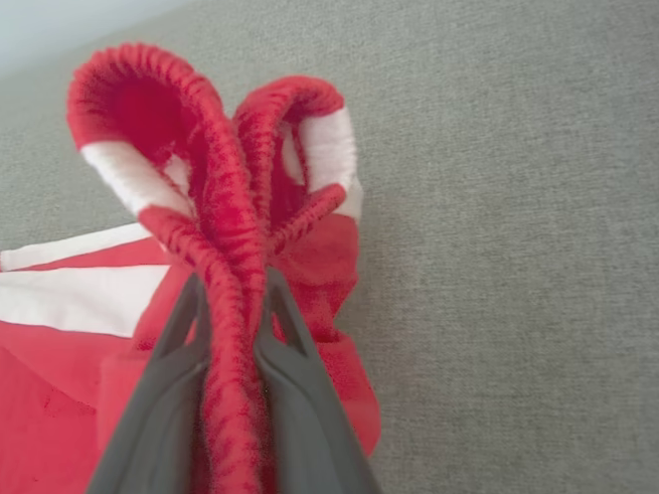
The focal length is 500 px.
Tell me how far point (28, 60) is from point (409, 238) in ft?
1.926

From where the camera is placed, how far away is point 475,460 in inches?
6.62

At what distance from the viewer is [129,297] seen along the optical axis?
22.5cm

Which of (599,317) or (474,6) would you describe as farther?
(474,6)

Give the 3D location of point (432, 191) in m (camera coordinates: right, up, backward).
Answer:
(0.041, 0.023, -0.213)

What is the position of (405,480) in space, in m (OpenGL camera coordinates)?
(0.026, -0.080, -0.171)

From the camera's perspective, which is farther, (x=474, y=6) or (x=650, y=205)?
(x=474, y=6)

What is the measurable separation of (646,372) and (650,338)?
11 mm

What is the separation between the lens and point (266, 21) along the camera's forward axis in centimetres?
30.3

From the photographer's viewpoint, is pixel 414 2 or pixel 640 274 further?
pixel 414 2

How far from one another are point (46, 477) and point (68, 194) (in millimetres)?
160

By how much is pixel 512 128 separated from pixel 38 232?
0.836ft

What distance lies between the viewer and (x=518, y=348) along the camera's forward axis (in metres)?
0.179

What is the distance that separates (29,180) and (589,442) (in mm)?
325

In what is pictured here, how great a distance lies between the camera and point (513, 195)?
7.98 inches

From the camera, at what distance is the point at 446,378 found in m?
0.181

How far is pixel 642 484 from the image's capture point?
15.5 centimetres

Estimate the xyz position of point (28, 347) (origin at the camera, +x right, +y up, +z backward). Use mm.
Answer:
(-151, -50, -228)

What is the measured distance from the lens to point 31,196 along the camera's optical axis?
0.954 ft

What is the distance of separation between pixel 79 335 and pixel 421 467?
0.162 metres

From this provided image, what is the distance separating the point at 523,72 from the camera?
8.96 inches
